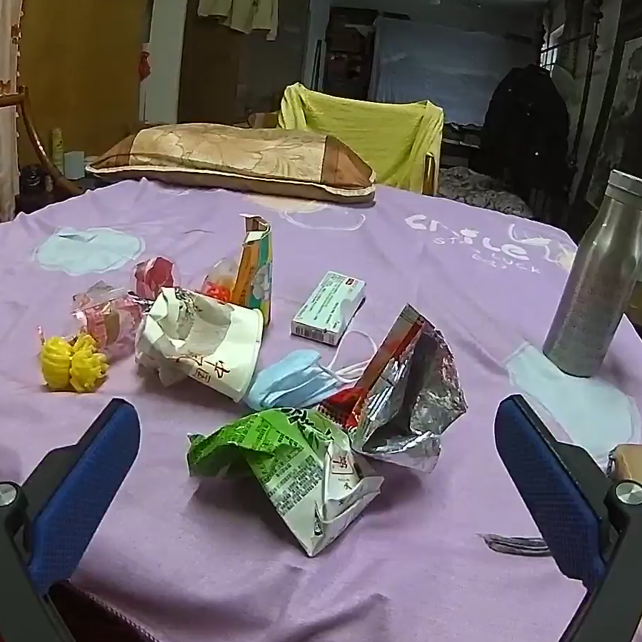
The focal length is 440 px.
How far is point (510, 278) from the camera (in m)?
0.591
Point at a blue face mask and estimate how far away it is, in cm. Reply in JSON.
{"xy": [296, 383], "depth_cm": 30.7}
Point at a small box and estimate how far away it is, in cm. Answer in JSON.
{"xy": [327, 311], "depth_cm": 41.8}
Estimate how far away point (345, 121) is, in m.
1.442
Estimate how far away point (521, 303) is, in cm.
52.0
